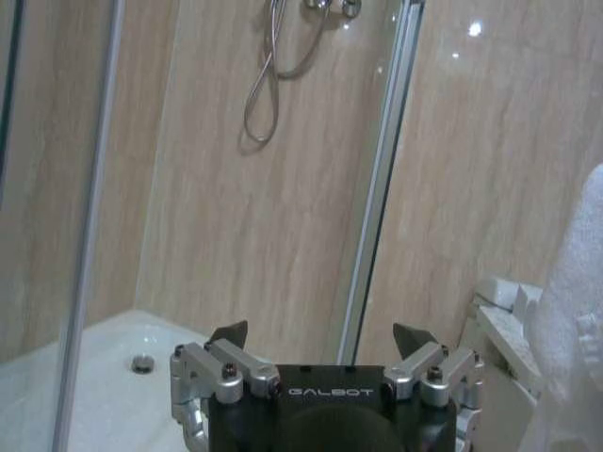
**Not the pixel distance, the real one: how far is the spot at [344, 33] from the spot at [80, 120]?**
0.923 m

**Not the pixel distance, the real one: how far is the spot at [467, 214] from the spot at [496, 298]?**
0.277 m

**Not the pixel distance, the real one: how far is the spot at [151, 202] from the spot at [139, 77]?**
0.370 m

**From the camera, how far is the spot at [344, 33]?**
1.191 m

